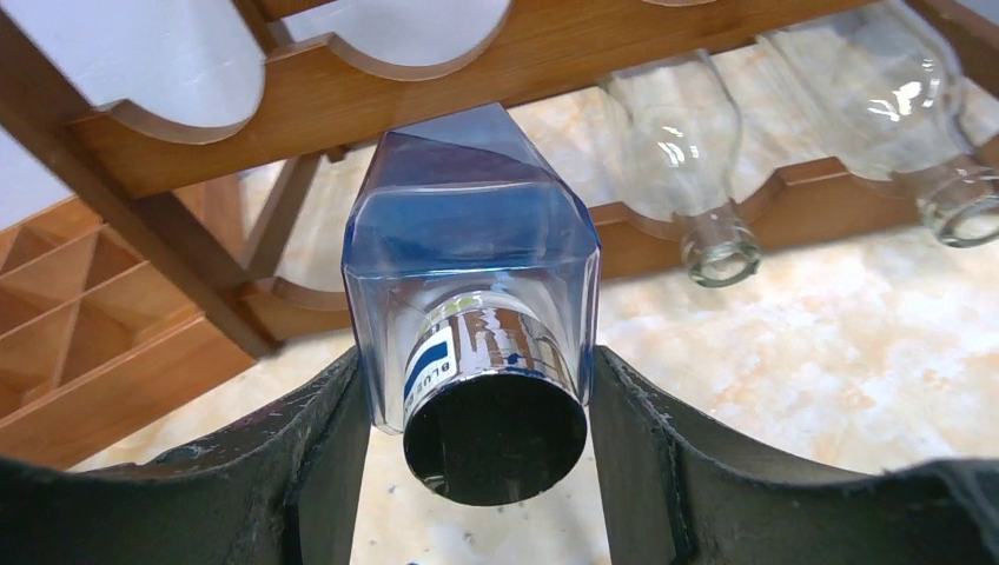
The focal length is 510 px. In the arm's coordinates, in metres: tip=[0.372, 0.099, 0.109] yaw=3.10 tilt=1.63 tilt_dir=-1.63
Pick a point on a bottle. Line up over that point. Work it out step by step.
Bottle: at (472, 244)
Going straight down, the gripper lands at: (486, 355)
Gap right in the picture ≈ 0.011 m, after correcting for the viewing angle (in raw pixels, the point is left of the landing spot)
Gap up in the picture ≈ 0.001 m
Picture right, in the arm's axes = (cos(yaw), sin(yaw)) = (cos(3.10), sin(3.10)) = (-0.999, 0.042)
Picture up, in the arm's axes = (-sin(yaw), cos(yaw)) = (-0.042, -0.999)
Move = gap right * picture right + gap up * picture up = 0.011 * (-0.999, 0.042) + 0.001 * (-0.042, -0.999) = (-0.011, -0.001) m
Goal = tip + move = (0.372, 0.099) + (-0.011, -0.001) = (0.361, 0.098) m
Distance to move = sqrt((-0.011)^2 + (-0.001)^2) = 0.011 m
Lined up already (within 0.02 m)? 0.011 < 0.02, so yes
